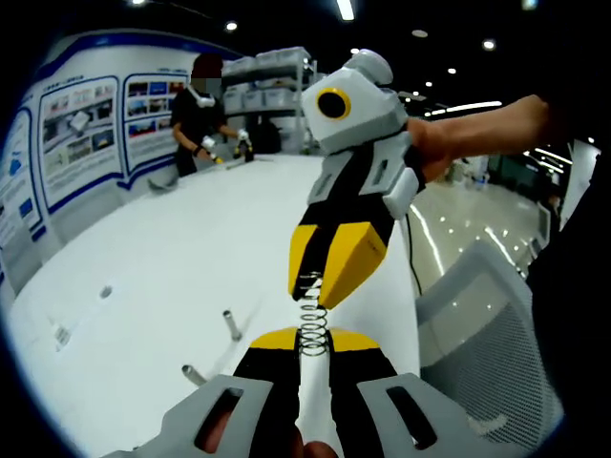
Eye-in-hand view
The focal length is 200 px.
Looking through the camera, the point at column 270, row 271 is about 38.1 centimeters away.
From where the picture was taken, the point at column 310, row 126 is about 15.8 centimeters away.
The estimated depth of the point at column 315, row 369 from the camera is 21.7 centimeters.
